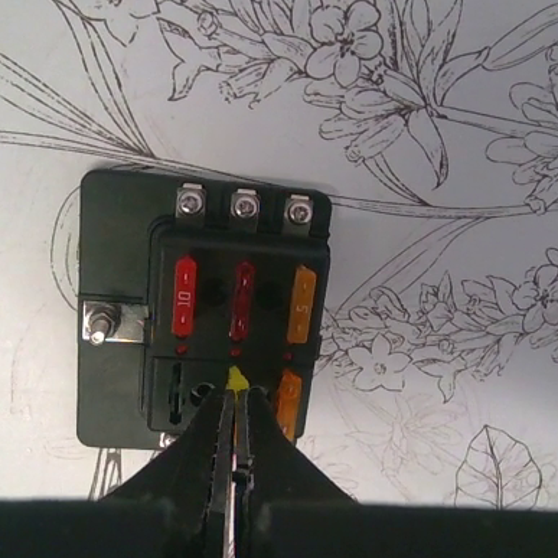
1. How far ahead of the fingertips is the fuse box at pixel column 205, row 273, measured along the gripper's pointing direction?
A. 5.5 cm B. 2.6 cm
B.
